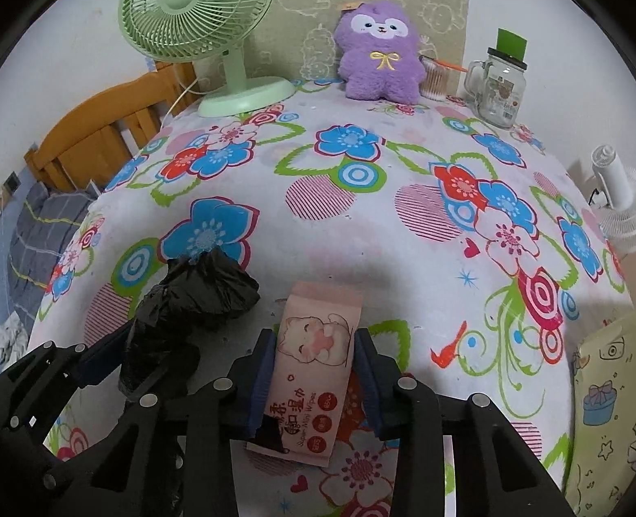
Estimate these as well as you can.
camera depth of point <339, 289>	13 cm.
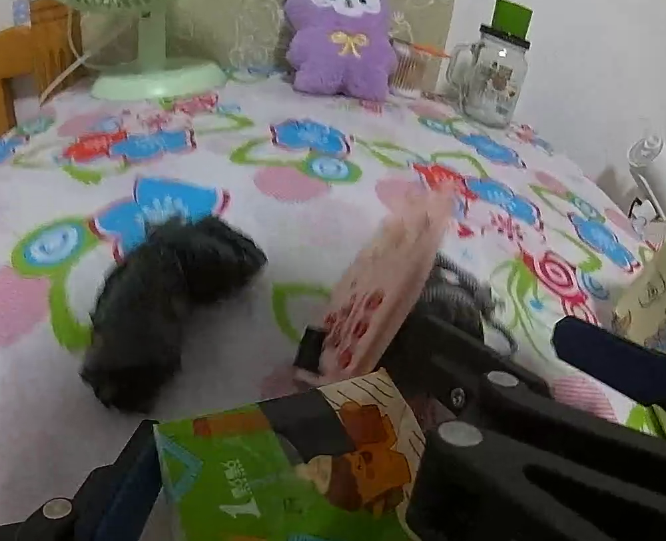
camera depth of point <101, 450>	12 cm.
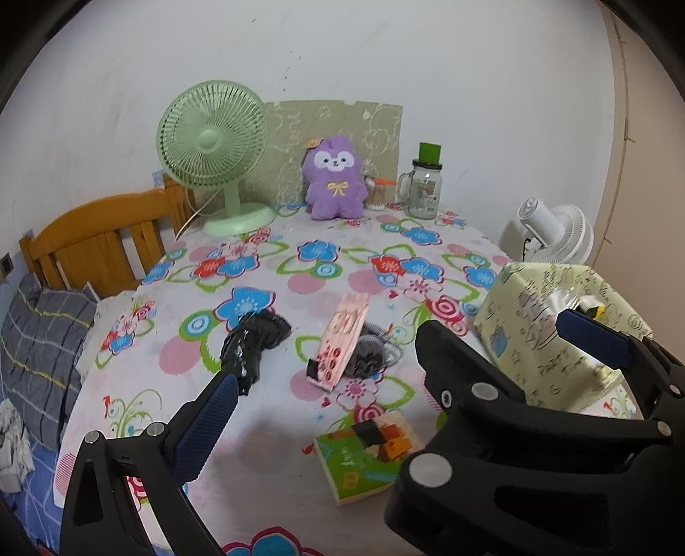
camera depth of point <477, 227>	79 cm.
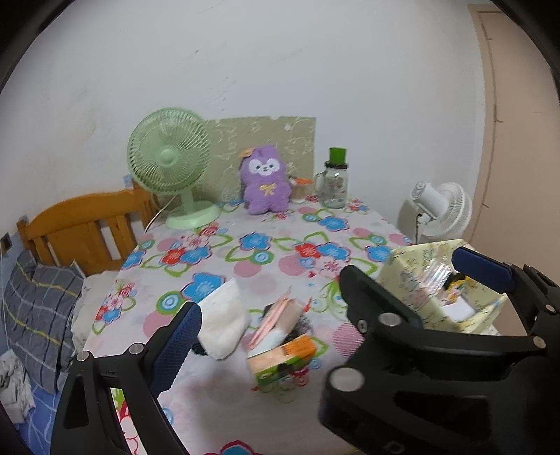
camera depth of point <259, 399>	20 cm.
